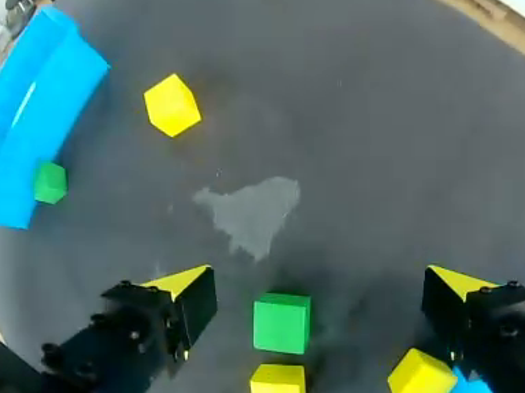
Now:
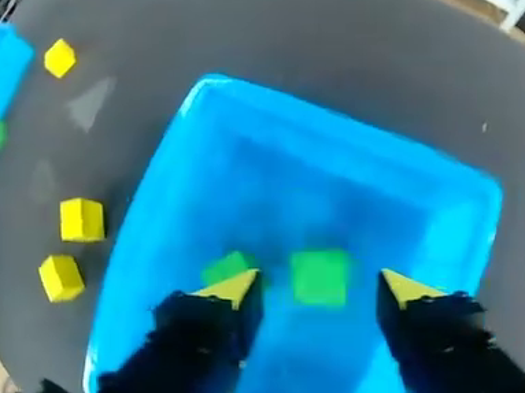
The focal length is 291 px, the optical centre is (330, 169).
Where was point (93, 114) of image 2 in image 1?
[263, 233]
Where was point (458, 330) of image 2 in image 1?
on the gripper
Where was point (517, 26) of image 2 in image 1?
out of view
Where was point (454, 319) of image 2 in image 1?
on the gripper
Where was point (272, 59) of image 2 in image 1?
out of view
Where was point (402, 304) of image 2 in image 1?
on the gripper
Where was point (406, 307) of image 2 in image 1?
on the gripper
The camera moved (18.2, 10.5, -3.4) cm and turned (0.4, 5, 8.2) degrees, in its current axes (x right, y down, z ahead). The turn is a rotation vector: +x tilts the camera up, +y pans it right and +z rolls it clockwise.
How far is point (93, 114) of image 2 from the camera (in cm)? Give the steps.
Same point in image 1: (263, 233)
Lens distortion: too large to triangulate
Depth by eye ~ 21.3 cm
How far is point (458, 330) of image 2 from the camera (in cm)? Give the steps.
Same point in image 1: it moves with the camera, so can't triangulate
Depth by eye ~ 7.1 cm
